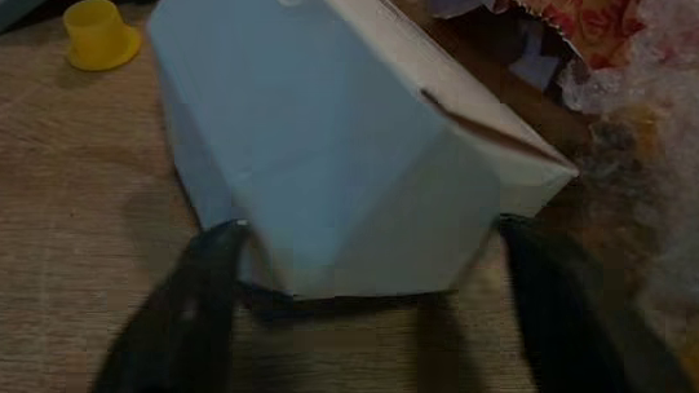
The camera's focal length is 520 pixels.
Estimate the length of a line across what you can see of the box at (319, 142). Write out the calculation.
True span: about 10.8 cm
Edge pixels: (162, 2), (463, 270)
Span in the image = sqrt((463 - 162)^2 + (270 - 2)^2) = 403 px
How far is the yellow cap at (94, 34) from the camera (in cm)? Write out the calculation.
True span: about 2.7 cm
Edge pixels: (70, 37), (137, 30)
Span in the image = sqrt((137 - 70)^2 + (37 - 30)^2) = 67 px
Distance = focal length * true span / span in the image = 520 * 2.7 / 67 = 21.0 cm
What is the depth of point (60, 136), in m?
0.178
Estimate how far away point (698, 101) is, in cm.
11.3
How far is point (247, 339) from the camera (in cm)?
13.2
